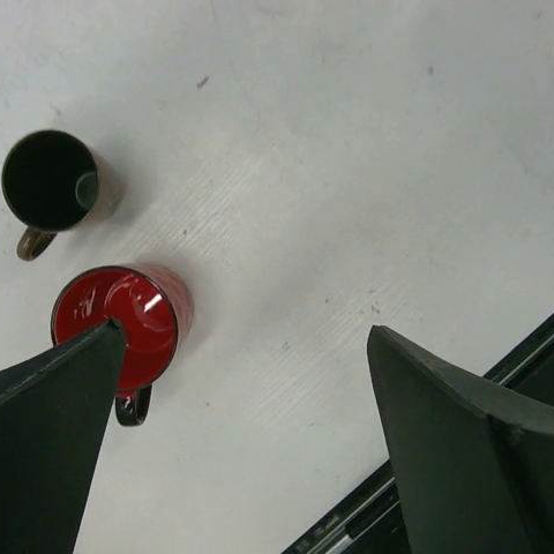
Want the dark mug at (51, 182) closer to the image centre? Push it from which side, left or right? left
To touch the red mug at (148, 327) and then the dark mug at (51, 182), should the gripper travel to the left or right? left
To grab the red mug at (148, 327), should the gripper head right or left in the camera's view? left
